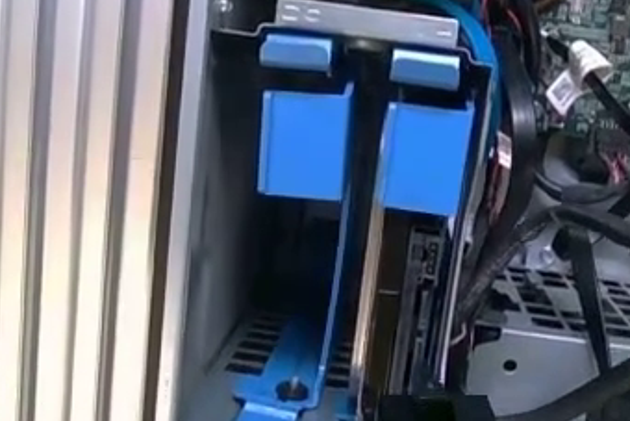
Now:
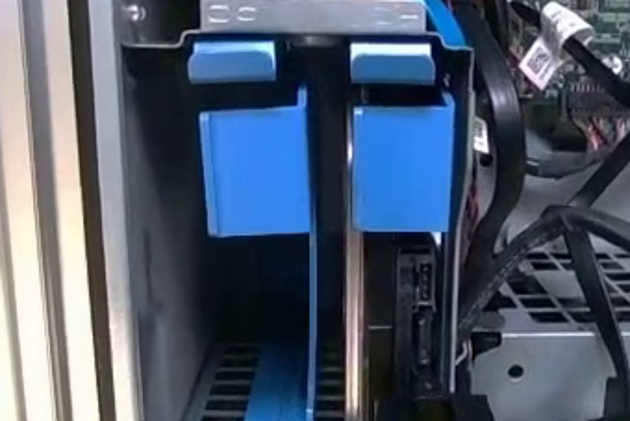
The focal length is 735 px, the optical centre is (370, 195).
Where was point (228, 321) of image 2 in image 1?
[263, 292]
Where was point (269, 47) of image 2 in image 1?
[327, 44]
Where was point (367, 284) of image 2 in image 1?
[383, 254]
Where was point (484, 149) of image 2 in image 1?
[508, 164]
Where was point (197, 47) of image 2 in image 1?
[269, 37]
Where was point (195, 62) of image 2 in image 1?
[266, 48]
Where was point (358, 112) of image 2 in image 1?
[393, 106]
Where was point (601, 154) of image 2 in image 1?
[621, 188]
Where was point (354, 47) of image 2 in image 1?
[397, 52]
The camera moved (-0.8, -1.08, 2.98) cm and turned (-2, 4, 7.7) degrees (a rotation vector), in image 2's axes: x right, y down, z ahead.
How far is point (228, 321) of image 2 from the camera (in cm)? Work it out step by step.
In image 1: (263, 292)
Lens distortion: small
Corrected for the turn = (263, 292) rotated by (2, -4, -7.7) degrees = (223, 284)
Disparity in y = 284 - 321 = -37 px
Pixels from centre = 284 - 195 = 89 px
Depth = (focal length * move down - pixels from centre * move ahead) / disparity = (735 * (-1.08) - 89 * 2.98) / (-37) = (-793.8 - 265.22) / (-37) = -1059.02 / (-37) = 28.6 cm
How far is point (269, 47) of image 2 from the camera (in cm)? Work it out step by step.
In image 1: (327, 44)
Lens distortion: small
Corrected for the turn = (327, 44) rotated by (2, -4, -7.7) degrees = (253, 27)
Disparity in y = 27 - 47 = -20 px
Pixels from centre = 27 - 195 = -168 px
Depth = (focal length * move down - pixels from centre * move ahead) / disparity = (735 * (-1.08) - (-168) * 2.98) / (-20) = (-793.8 - (-500.64)) / (-20) = -293.16 / (-20) = 14.7 cm
